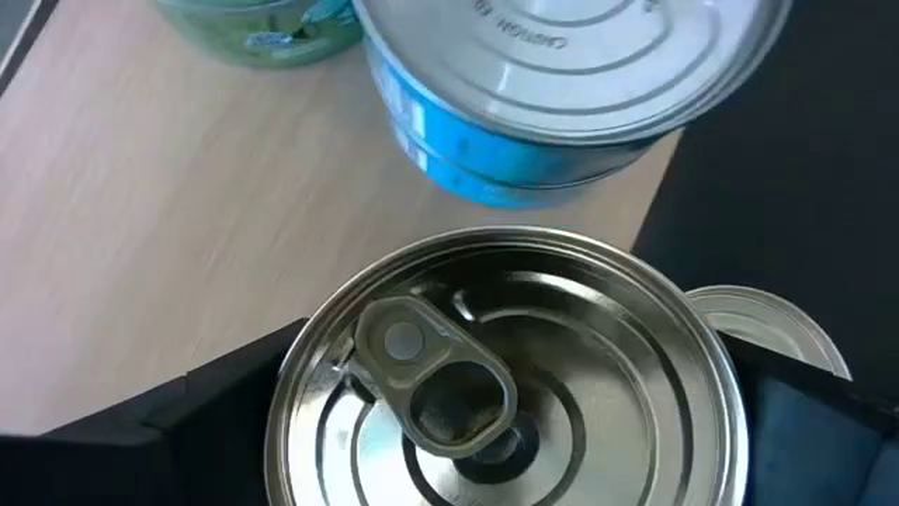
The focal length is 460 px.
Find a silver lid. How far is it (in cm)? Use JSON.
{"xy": [745, 311], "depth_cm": 14.5}
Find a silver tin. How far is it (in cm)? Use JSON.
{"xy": [625, 435], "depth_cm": 8.0}
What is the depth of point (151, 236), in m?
0.136
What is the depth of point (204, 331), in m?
0.135
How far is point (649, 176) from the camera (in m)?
0.146
